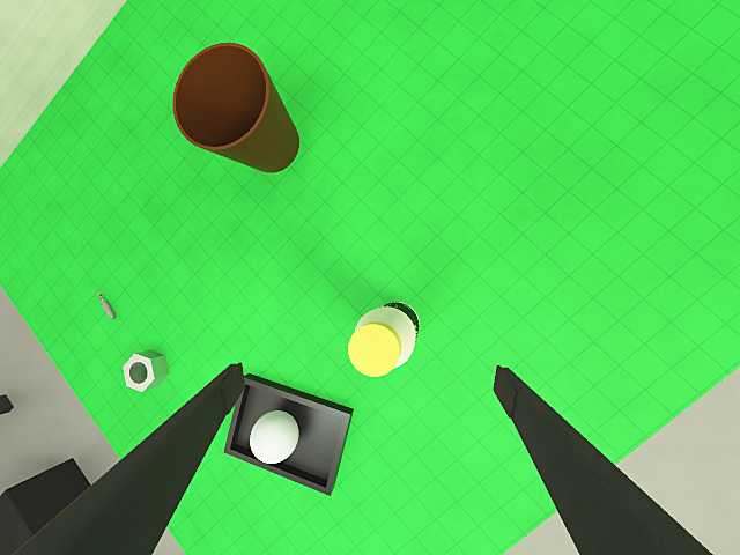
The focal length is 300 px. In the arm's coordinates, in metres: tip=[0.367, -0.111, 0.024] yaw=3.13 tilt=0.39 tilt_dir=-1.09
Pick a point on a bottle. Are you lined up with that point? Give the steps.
Bottle: pixel (380, 341)
Going straight down, the gripper lands at: (390, 345)
Offset right in the picture: about -0.006 m
Offset up in the picture: about 0.002 m
Picture right, in the arm's axes = (cos(yaw), sin(yaw)) = (cos(3.13), sin(3.13)) = (-1.000, 0.012)
Picture up, in the arm's axes = (-sin(yaw), cos(yaw)) = (-0.012, -1.000)
Move = offset right * picture right + offset up * picture up = -0.006 * (-1.000, 0.012) + 0.002 * (-0.012, -1.000) = (0.006, -0.002) m
Goal = tip + move = (0.367, -0.111) + (0.006, -0.002) = (0.373, -0.113) m
Length of the move = sqrt(0.006^2 + (-0.002)^2) = 0.006 m
Lined up (within 0.02 m)? 0.006 < 0.02, so yes
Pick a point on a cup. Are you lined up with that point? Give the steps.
Cup: pixel (232, 106)
Going straight down, the gripper lands at: (390, 345)
Offset right in the picture: about -0.176 m
Offset up in the picture: about 0.215 m
Picture right, in the arm's axes = (cos(yaw), sin(yaw)) = (cos(3.13), sin(3.13)) = (-1.000, 0.012)
Picture up, in the arm's axes = (-sin(yaw), cos(yaw)) = (-0.012, -1.000)
Move = offset right * picture right + offset up * picture up = -0.176 * (-1.000, 0.012) + 0.215 * (-0.012, -1.000) = (0.173, -0.217) m
Goal = tip + move = (0.367, -0.111) + (0.173, -0.217) = (0.540, -0.328) m
Length of the move = sqrt(0.173^2 + (-0.217)^2) = 0.278 m
Lined up (within 0.02 m)? 0.278 >= 0.02, so no
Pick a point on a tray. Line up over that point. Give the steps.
Tray: pixel (315, 431)
Going straight down, the gripper lands at: (390, 345)
Offset right in the picture: about -0.095 m
Offset up in the picture: about -0.118 m
Picture right, in the arm's axes = (cos(yaw), sin(yaw)) = (cos(3.13), sin(3.13)) = (-1.000, 0.012)
Picture up, in the arm's axes = (-sin(yaw), cos(yaw)) = (-0.012, -1.000)
Move = offset right * picture right + offset up * picture up = -0.095 * (-1.000, 0.012) + (-0.118) * (-0.012, -1.000) = (0.096, 0.117) m
Goal = tip + move = (0.367, -0.111) + (0.096, 0.117) = (0.463, 0.006) m
Length of the move = sqrt(0.096^2 + 0.117^2) = 0.151 m
Lined up already (within 0.02 m)? 0.151 >= 0.02, so no
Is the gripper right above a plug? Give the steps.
Plug: pixel (106, 306)
Going straight down, the gripper lands at: (390, 345)
Offset right in the picture: about -0.363 m
Offset up in the picture: about 0.005 m
Picture right, in the arm's axes = (cos(yaw), sin(yaw)) = (cos(3.13), sin(3.13)) = (-1.000, 0.012)
Picture up, in the arm's axes = (-sin(yaw), cos(yaw)) = (-0.012, -1.000)
Move = offset right * picture right + offset up * picture up = -0.363 * (-1.000, 0.012) + 0.005 * (-0.012, -1.000) = (0.363, -0.009) m
Goal = tip + move = (0.367, -0.111) + (0.363, -0.009) = (0.730, -0.120) m
Length of the move = sqrt(0.363^2 + (-0.009)^2) = 0.363 m
Lined up (within 0.02 m)? 0.363 >= 0.02, so no
